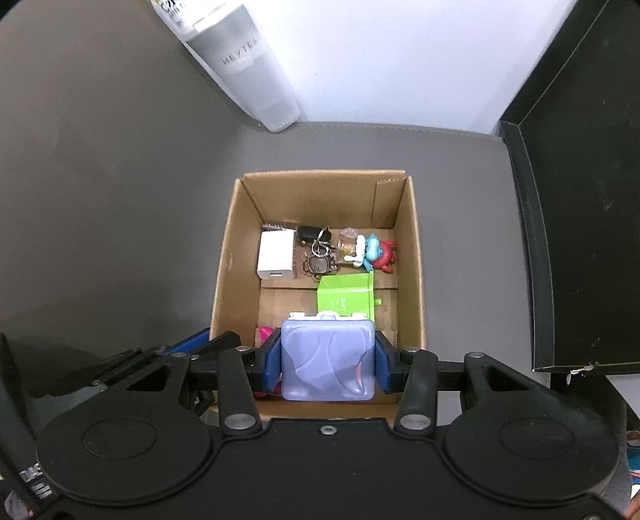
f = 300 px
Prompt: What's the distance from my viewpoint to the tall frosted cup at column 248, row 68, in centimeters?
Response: 25.8

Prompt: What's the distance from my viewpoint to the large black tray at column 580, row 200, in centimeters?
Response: 22.0

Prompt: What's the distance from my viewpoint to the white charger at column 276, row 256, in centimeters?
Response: 29.5

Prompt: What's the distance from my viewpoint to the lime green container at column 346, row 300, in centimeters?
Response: 25.2

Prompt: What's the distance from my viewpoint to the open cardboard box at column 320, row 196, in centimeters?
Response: 27.3

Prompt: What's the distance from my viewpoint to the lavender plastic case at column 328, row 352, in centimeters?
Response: 11.8

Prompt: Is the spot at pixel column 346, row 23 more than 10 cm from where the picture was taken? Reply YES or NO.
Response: YES

